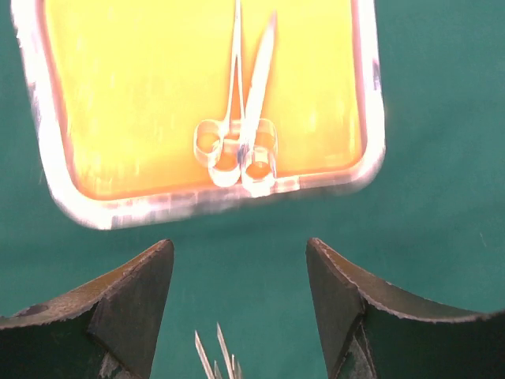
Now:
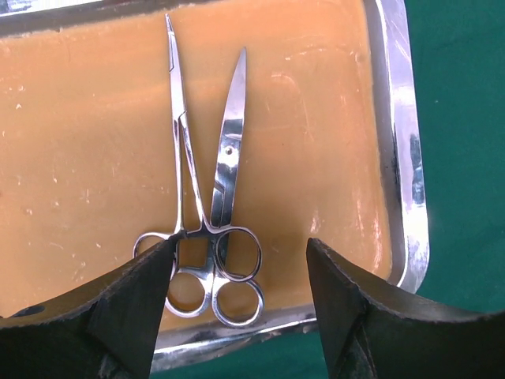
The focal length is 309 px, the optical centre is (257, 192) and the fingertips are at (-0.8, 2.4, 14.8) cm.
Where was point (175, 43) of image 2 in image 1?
[239, 5]
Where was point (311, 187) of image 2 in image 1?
[311, 93]
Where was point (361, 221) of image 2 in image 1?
[341, 115]
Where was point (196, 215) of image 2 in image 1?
[239, 109]
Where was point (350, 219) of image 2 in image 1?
[334, 114]
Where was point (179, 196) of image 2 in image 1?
[230, 97]
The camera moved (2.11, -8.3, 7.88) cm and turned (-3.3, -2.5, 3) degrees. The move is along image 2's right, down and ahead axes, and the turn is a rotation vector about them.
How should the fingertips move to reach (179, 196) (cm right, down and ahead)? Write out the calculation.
Match in image 1: (230, 97)
Lens distortion: small
With the camera's turn undone = (230, 97) rotated by (3.3, 2.5, -3) degrees = (238, 79)
Shift in y = 79 − 196 = -117 px
Pixels from centre = 79 − 192 = -113 px
Depth = (focal length × move down − pixels from centre × move ahead) ÷ shift = (309 × (-8.3) − (-113) × 7.88) ÷ (-117) = (-2564.7 − (-890.44)) ÷ (-117) = -1674.26 ÷ (-117) = 14.3 cm
Right of the camera = (x − centre x) × depth ÷ focal length = (179 − 257) × 14.3 ÷ 309 = -3.6 cm
Down from the camera = (y − centre y) × depth ÷ focal length = (196 − 192) × 14.3 ÷ 309 = 0.2 cm
Offset = (right, down, depth) − fingertips = (-3.6, 0.2, 14.3) − (-0.8, 2.4, 14.8) = (-2.8, -2.2, -0.5) cm
Between the fingers? no
